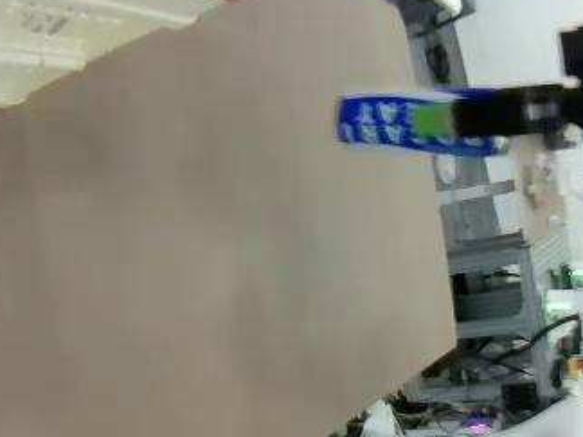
Guess how far pixel (153, 89) is from the lens. [cm] Answer in JSON. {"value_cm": 54.4}
At what distance from the camera does pixel (272, 45) appear, in cm? Answer in JSON. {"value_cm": 71.9}
Given pixel (179, 283) and pixel (303, 153), return the one farther from the camera. Answer in JSON. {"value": "pixel (303, 153)"}
I want to know how far pixel (398, 400) is from the camera. [cm] Answer in JSON. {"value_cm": 278.6}
What's the depth of pixel (337, 0) in this frame, in cm? Answer in JSON. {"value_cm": 88.7}
How much distance separates the camera from pixel (492, 299), in cm? Answer in JSON. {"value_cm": 265.3}
